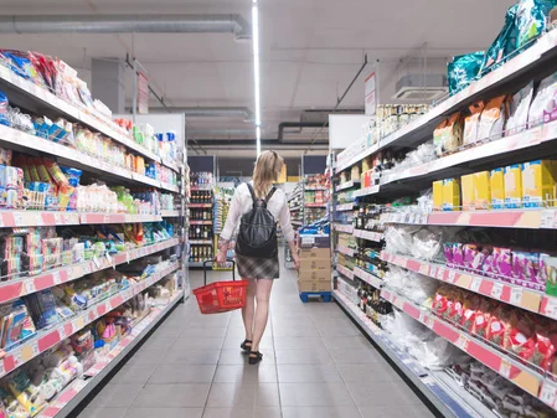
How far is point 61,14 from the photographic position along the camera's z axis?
605cm

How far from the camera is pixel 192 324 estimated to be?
449cm

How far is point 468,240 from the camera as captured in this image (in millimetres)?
2605

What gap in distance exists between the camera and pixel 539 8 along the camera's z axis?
1755 millimetres

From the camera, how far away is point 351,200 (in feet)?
16.9

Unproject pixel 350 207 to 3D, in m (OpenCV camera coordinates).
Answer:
(0.93, -0.01, 5.03)

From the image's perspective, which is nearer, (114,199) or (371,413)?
(371,413)

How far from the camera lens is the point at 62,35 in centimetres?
688

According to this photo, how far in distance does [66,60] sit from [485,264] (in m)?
9.04

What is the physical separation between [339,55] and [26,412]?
789 centimetres

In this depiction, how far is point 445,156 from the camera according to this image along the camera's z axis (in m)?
2.45

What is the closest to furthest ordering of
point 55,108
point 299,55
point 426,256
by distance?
1. point 55,108
2. point 426,256
3. point 299,55

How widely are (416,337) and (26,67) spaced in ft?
10.5

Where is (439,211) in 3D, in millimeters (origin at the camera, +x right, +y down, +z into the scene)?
(1051, 17, 2563)

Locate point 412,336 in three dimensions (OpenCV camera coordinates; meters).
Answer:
(1.04, 1.00, 3.04)

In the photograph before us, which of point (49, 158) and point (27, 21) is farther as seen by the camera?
point (27, 21)

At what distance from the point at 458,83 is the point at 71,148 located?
2532 millimetres

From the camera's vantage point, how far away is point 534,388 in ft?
5.15

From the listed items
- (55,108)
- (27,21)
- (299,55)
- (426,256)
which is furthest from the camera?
(299,55)

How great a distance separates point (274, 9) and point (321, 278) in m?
4.31

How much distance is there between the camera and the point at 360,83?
390 inches

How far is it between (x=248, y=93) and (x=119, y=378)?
8913 mm

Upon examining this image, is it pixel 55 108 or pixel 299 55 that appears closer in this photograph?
pixel 55 108
